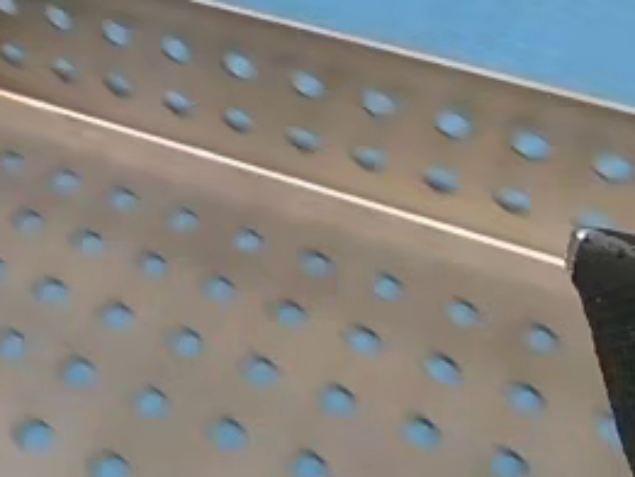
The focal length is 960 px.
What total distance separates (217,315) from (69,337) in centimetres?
2.8

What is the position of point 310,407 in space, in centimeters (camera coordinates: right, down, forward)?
(-0.2, 2.9, 17.2)

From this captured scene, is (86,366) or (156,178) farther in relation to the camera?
(156,178)

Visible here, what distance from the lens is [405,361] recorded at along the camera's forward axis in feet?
0.595

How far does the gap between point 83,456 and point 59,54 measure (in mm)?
99

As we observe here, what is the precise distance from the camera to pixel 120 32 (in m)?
0.207

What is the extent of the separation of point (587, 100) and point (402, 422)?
68mm

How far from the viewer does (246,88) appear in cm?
20.6

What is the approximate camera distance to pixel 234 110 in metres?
0.210

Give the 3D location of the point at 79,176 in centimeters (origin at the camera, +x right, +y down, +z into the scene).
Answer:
(-5.2, -1.3, 20.5)

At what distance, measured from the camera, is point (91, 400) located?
0.167m

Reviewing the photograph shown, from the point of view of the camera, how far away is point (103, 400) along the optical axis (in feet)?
0.548

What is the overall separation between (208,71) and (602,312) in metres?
0.123

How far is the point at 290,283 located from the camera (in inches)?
7.51

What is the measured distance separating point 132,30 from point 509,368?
103 millimetres

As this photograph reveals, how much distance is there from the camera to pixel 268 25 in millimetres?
195

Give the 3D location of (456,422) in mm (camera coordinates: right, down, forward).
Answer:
(23, 31, 173)

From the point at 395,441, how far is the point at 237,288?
0.042 metres

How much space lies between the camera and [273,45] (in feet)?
0.649
